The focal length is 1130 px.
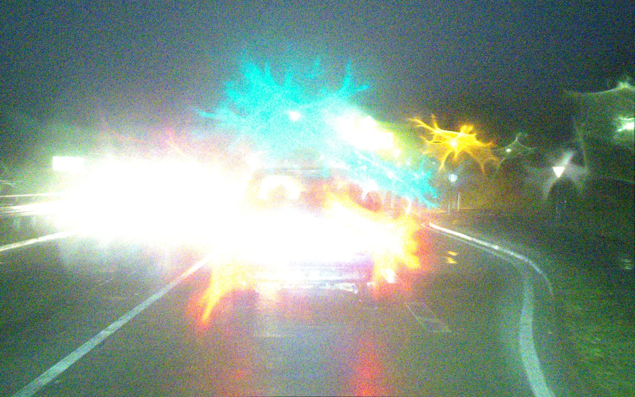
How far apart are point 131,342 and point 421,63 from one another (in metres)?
52.7

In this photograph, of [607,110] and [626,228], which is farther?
[607,110]

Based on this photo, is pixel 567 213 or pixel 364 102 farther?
pixel 364 102

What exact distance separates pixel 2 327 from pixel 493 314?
5.62 meters

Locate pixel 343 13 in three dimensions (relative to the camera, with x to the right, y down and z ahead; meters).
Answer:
(1.53, -9.87, 62.17)

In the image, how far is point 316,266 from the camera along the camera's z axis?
41.2 feet

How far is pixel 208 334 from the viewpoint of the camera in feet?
38.4

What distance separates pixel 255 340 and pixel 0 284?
672 centimetres

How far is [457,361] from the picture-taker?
9970 mm

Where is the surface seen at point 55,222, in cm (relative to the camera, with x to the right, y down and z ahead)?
(-779, 85, 3402)

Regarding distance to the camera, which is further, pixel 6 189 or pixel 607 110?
pixel 607 110

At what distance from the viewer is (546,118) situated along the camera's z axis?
174 feet

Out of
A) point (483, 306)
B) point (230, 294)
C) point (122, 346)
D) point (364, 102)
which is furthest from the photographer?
point (364, 102)

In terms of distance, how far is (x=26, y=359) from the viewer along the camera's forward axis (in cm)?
979

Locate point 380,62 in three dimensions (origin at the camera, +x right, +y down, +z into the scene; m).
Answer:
(3.59, -7.24, 62.52)

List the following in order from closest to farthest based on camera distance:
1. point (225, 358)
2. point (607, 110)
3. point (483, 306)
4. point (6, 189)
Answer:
point (225, 358) → point (483, 306) → point (6, 189) → point (607, 110)

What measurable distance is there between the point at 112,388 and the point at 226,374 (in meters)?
0.96

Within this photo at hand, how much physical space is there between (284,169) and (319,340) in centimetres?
247

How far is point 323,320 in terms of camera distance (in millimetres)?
12573

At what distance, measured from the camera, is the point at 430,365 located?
976 cm

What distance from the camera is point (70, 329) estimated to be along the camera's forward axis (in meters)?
11.9

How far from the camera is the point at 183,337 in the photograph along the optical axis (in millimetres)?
11168

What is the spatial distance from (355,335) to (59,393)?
15.0ft
